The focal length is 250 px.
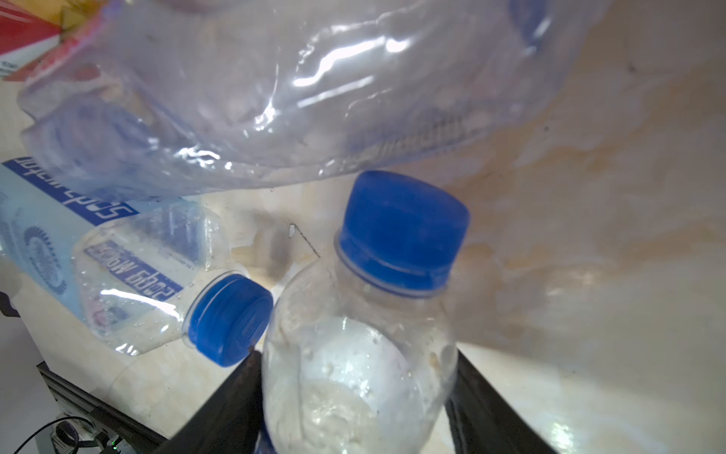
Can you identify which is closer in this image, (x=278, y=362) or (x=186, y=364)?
(x=278, y=362)

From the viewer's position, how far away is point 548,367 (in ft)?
0.301

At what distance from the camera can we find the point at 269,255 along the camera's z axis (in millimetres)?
133

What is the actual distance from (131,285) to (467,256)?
136 millimetres

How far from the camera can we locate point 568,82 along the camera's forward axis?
0.067 metres

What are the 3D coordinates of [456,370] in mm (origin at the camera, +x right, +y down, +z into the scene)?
(33, 45, 79)

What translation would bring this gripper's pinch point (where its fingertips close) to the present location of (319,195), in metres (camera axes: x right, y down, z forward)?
(-0.013, -0.059, 0.014)

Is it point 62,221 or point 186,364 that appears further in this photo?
point 186,364

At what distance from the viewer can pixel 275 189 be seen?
0.117 metres

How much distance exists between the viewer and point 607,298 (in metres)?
0.078

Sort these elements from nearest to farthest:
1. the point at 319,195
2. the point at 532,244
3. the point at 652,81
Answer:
1. the point at 652,81
2. the point at 532,244
3. the point at 319,195

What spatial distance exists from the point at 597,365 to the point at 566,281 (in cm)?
3.1

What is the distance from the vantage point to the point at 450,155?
3.27 inches

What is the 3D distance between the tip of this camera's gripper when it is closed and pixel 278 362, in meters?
0.033

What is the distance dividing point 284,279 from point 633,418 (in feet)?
0.466

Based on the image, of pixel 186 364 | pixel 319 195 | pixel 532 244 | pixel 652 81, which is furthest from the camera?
pixel 186 364

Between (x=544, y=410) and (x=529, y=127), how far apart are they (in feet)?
0.325

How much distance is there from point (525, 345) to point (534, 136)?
0.070 m

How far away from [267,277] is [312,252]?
0.119ft

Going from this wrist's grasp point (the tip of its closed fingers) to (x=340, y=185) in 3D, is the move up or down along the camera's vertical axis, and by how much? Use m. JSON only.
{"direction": "up", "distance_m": 0.062}

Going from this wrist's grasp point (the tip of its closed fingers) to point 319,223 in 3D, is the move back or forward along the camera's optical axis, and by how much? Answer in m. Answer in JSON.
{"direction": "forward", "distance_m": 0.019}

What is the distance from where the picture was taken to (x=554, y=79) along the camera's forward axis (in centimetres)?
6.7

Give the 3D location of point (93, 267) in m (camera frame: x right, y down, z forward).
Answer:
(-0.102, 0.019, 0.100)

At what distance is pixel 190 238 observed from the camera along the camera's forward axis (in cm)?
13.6

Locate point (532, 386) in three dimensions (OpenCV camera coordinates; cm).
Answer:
(6.8, 6.0, 9.6)

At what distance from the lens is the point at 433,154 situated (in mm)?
85
